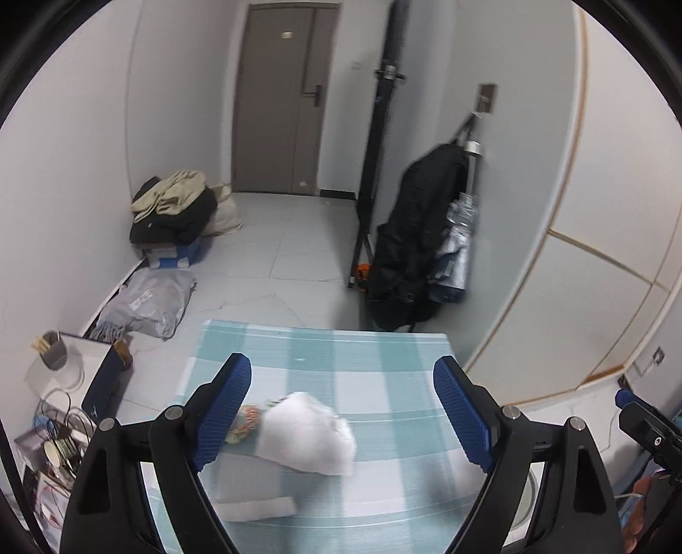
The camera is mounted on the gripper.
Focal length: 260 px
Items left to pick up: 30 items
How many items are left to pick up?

There are 30 items left to pick up.

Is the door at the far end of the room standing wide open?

No, it's shut.

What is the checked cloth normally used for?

It is normally used to cover and protect a surface such as a table.

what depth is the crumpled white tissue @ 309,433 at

11.3 inches.

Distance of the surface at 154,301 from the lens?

32.3 inches.

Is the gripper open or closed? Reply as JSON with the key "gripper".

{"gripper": "open"}

